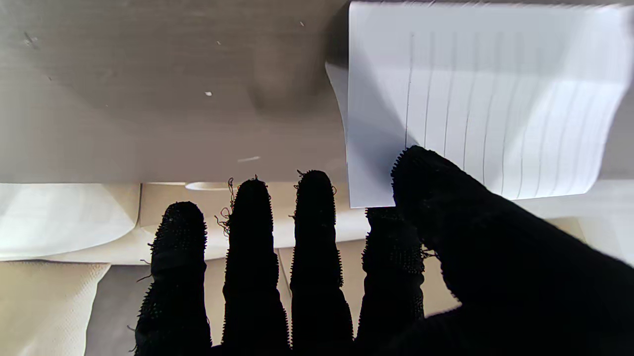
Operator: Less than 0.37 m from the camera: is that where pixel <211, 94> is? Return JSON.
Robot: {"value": true}
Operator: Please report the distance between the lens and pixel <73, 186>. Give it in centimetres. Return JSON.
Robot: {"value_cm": 46.7}
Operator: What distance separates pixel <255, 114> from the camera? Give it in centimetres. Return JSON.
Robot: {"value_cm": 18.3}
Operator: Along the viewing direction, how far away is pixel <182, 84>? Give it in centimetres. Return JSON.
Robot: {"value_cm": 14.5}
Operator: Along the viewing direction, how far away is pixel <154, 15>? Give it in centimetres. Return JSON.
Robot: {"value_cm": 9.9}
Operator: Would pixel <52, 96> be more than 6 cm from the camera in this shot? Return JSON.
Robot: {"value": true}
